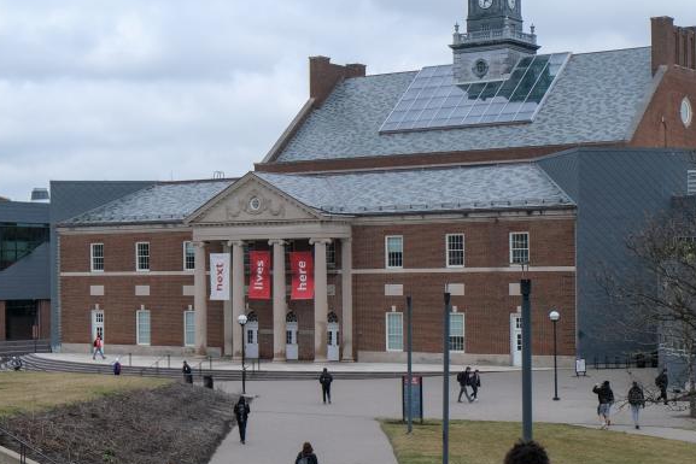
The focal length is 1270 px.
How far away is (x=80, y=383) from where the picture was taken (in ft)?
138

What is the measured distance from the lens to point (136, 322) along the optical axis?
250 feet

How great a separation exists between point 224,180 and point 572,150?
76.3ft

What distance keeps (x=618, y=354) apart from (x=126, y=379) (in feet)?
88.7

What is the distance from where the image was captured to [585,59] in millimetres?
77695

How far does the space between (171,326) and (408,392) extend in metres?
36.6

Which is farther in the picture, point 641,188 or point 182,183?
point 182,183

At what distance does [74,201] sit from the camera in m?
78.6

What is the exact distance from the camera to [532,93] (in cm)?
7743

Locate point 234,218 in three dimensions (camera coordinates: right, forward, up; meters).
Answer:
(-6.15, 68.91, 0.72)

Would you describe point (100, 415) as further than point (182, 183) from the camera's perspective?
No

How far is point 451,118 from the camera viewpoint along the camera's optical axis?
260 ft

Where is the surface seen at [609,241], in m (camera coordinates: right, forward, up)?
(12.73, 62.32, -0.48)

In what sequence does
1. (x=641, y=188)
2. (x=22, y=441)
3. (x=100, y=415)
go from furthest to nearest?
1. (x=641, y=188)
2. (x=100, y=415)
3. (x=22, y=441)

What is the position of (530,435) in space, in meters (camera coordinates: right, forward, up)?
(2.37, 16.61, -2.66)

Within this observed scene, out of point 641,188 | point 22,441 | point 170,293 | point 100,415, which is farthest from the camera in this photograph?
point 170,293

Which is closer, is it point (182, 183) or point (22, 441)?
point (22, 441)

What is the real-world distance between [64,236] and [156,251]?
6.78m

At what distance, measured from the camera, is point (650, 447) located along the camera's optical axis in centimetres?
3535

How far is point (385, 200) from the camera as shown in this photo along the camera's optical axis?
6908 centimetres

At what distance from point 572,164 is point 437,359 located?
12.1m

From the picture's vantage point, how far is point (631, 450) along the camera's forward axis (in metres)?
34.8

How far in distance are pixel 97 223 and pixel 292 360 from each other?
52.5 ft
